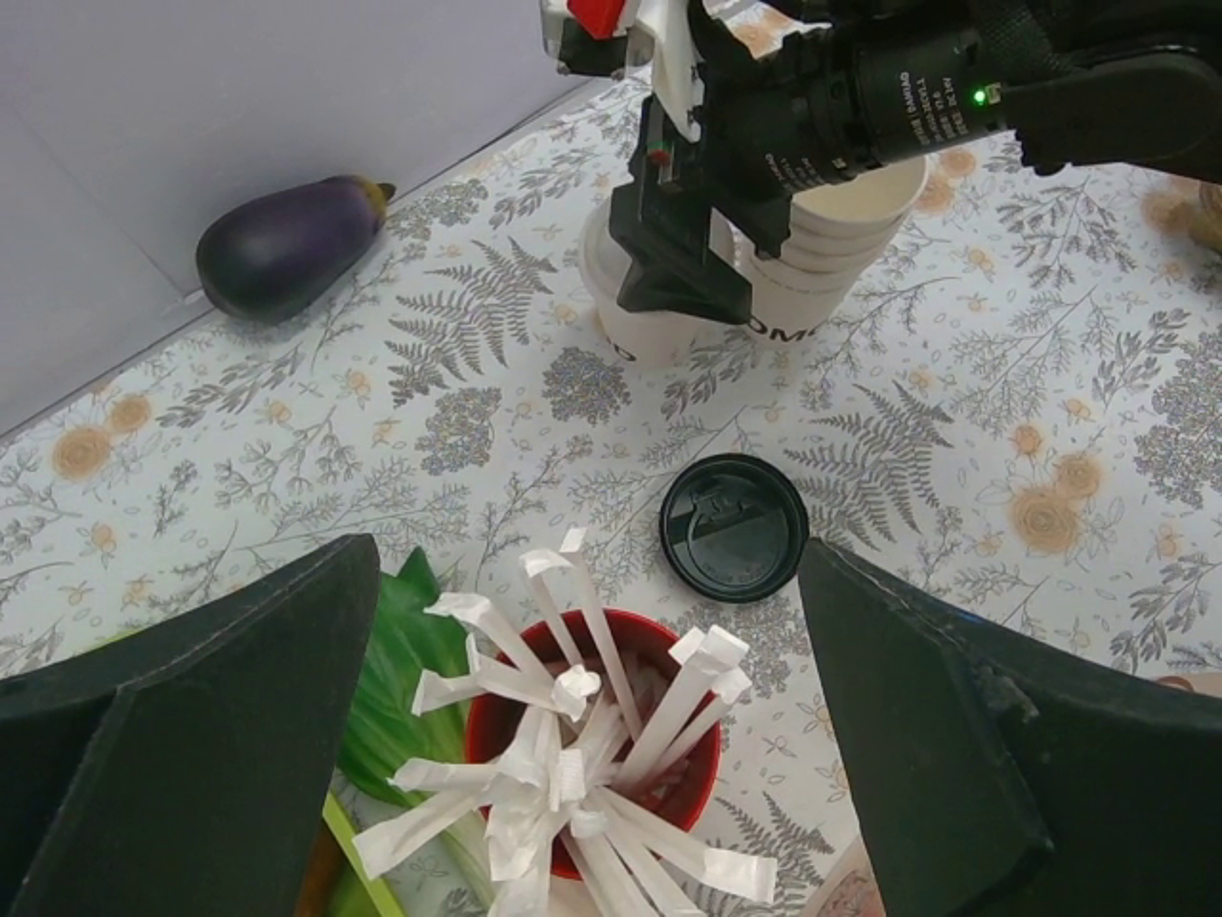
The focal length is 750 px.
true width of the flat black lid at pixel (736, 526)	0.092 meters
